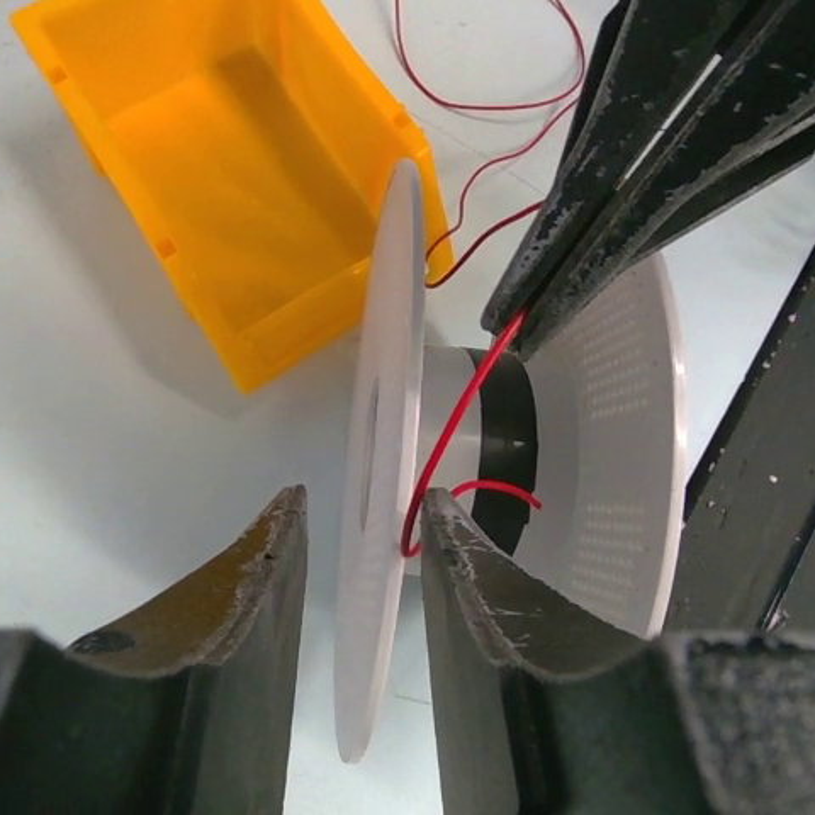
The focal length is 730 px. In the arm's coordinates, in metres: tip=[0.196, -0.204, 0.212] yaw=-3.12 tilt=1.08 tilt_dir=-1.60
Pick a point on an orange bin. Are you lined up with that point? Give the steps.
Orange bin: pixel (243, 126)
Spot straight below the gripper: (329, 537)
Offset right in the image ≈ -0.046 m
Offset up in the image ≈ 0.212 m
Image right, in the arm's axes = (cos(yaw), sin(yaw)) = (cos(-3.12), sin(-3.12)) = (-1.000, -0.022)
Image up, in the arm's axes = (-sin(yaw), cos(yaw)) = (0.022, -1.000)
Move = offset right · image right + offset up · image up = -0.046 · (-1.000, -0.022) + 0.212 · (0.022, -1.000) = (0.051, -0.211) m
Target = tip + move = (0.196, -0.204) + (0.051, -0.211) = (0.247, -0.415) m
Distance to move = √(0.051² + (-0.211)²) = 0.217 m
Lined up (within 0.02 m)? 0.217 ≥ 0.02, so no
